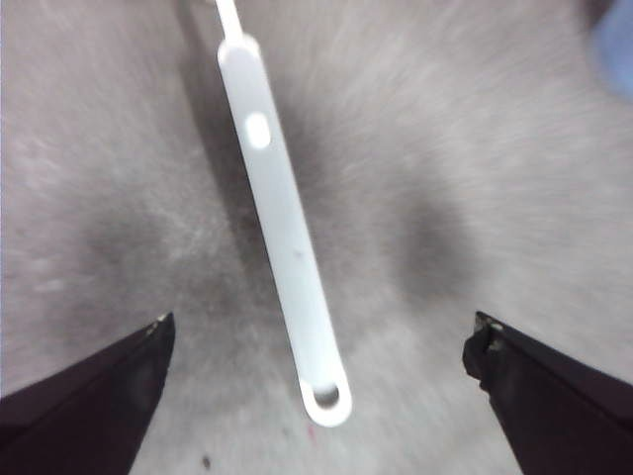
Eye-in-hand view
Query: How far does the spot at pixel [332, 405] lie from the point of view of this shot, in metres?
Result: Looks like 0.191 m.
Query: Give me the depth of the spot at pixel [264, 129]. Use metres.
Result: Close to 0.195 m.
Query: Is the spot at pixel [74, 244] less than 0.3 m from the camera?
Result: Yep
